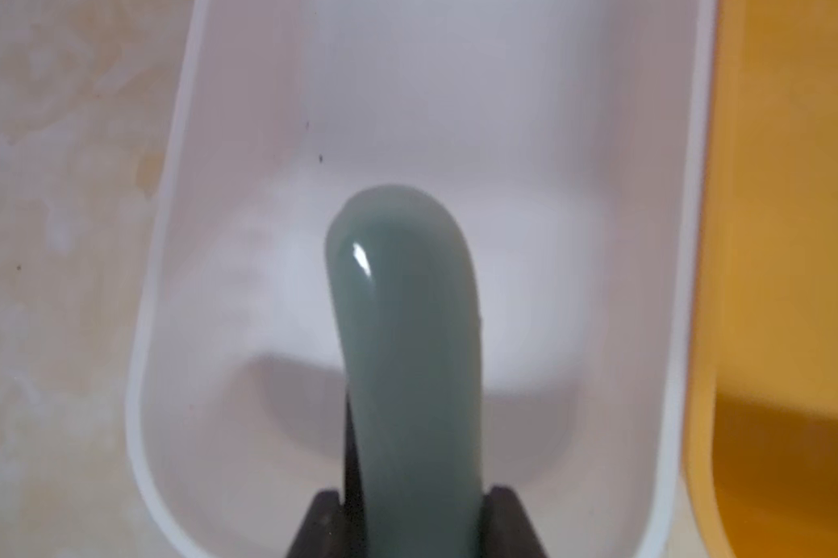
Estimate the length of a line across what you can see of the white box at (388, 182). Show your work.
Real size: about 15.9 cm
Opposite edges: (165, 158), (698, 217)
Size in the image = sqrt((698 - 165)^2 + (217 - 158)^2) = 536 px
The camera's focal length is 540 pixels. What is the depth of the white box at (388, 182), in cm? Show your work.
Depth = focal length * real size / size in the image = 540 * 15.9 / 536 = 16.0 cm
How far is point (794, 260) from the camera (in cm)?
19.7
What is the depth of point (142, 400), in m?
0.17
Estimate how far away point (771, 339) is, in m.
0.20
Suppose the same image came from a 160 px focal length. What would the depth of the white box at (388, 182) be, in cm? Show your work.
Depth = focal length * real size / size in the image = 160 * 15.9 / 536 = 4.7 cm
